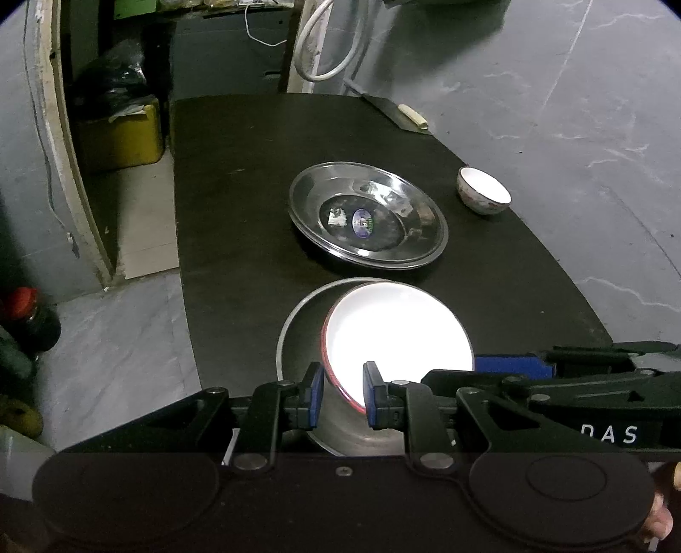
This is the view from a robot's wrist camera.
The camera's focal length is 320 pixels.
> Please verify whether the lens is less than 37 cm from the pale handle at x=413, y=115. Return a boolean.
False
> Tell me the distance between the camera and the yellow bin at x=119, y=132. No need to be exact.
119 cm
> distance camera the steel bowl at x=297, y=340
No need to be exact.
19 cm
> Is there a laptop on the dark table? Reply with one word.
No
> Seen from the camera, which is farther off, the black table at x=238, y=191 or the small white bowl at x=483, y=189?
The small white bowl
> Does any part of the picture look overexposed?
Yes, the inside of the white dish near the gripper is so bright that it looks washed out.
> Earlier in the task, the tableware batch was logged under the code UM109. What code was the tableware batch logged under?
The tableware batch was logged under the code UM109.
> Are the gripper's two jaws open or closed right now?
The jaws are open, with a gap between them.
